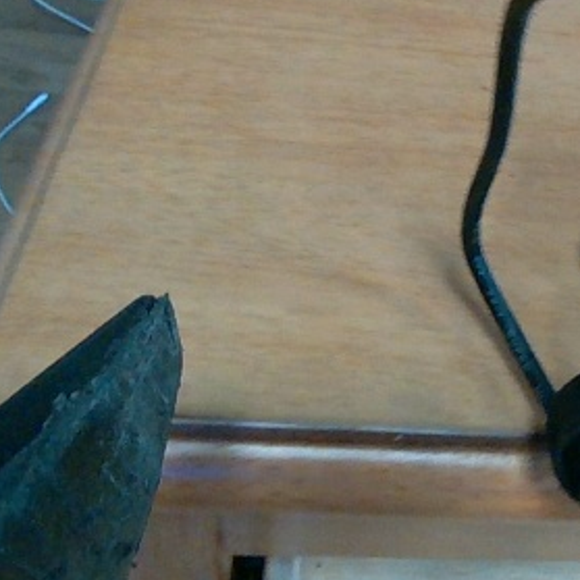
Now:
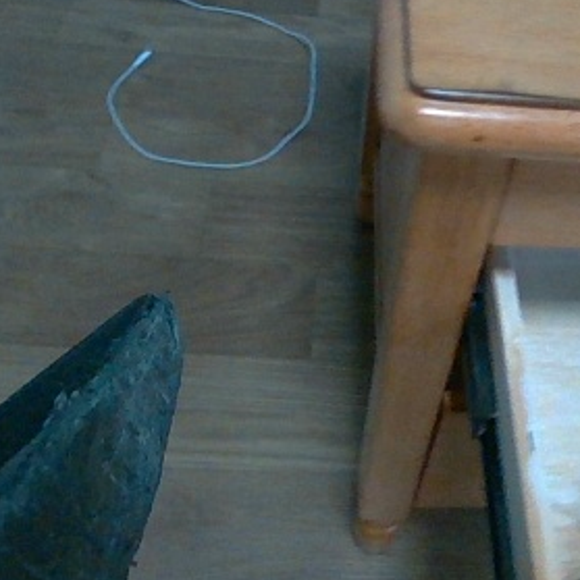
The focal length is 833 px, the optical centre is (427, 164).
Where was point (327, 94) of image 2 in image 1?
hidden
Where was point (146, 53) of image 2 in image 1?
[43, 95]
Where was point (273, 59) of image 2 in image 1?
hidden
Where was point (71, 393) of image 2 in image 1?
on the gripper
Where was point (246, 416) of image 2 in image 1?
hidden
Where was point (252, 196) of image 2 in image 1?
hidden
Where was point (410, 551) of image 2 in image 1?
out of view
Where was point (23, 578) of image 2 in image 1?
on the gripper
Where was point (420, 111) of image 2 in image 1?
out of view
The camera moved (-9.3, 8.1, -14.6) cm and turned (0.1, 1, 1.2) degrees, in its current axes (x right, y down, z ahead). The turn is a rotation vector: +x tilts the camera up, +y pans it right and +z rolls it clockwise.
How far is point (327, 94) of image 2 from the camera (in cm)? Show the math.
In image 1: hidden, so can't triangulate
Depth by eye: about 110.0 cm
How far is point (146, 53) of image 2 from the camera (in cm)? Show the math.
In image 1: (43, 95)
Lens distortion: small
Without the rotation = (43, 95) rotated by (-0.1, -1, -1.2) degrees = (24, 104)
Parallax in x = 24 - 146 = -122 px
Pixels from centre = 24 - 427 = -403 px
Depth = (focal length * move right - pixels from centre * move ahead) / parallax = (833 * (-9.3) - (-403) * (-14.6)) / (-122) = (-7746.9 - 5883.8) / (-122) = -13630.7 / (-122) = 111.7 cm
